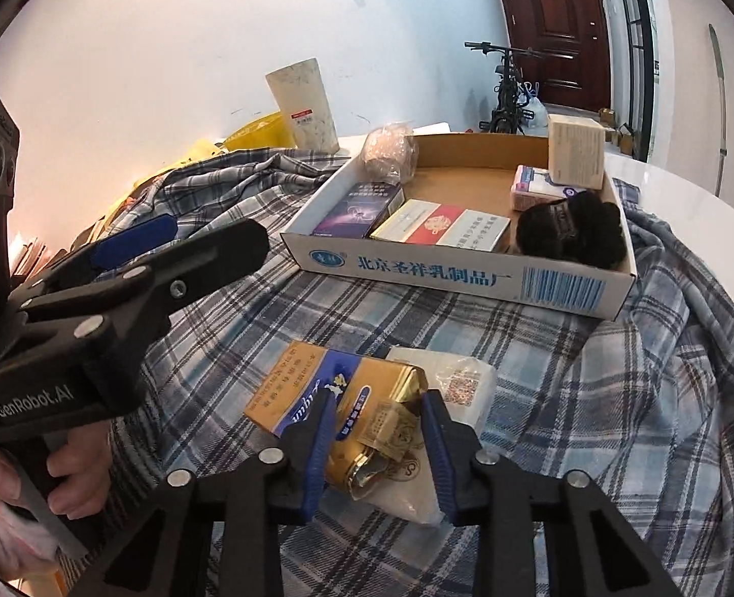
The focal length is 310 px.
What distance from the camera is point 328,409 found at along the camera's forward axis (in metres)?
0.101

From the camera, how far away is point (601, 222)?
13.6 centimetres

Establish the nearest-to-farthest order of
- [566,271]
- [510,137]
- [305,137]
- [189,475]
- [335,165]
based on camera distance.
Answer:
[189,475], [566,271], [510,137], [335,165], [305,137]

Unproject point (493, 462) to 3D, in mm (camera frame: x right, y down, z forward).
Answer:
(33, 42, 68)

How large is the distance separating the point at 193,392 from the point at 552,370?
233 millimetres

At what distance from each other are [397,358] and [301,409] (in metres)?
0.054

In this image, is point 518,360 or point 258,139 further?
point 258,139

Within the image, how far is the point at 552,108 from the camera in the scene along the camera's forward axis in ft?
8.442

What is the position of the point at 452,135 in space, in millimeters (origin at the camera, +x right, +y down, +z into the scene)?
(86, -168, 280)

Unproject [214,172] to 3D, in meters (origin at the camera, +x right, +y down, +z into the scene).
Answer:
(-0.206, -0.174, 0.364)

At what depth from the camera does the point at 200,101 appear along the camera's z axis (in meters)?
0.621

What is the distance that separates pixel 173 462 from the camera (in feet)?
0.510

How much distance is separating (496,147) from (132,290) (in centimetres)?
31.5

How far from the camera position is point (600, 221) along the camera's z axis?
0.136 metres

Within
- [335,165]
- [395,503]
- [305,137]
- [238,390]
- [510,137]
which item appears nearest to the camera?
[395,503]

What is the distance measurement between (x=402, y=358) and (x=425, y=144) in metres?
0.248

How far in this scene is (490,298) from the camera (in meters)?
0.183

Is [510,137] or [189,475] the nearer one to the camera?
[189,475]

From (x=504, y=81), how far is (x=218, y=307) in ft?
7.953

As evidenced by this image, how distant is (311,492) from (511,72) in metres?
2.481

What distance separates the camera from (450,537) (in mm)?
95

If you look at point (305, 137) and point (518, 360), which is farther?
point (305, 137)

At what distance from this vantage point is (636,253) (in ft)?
0.540
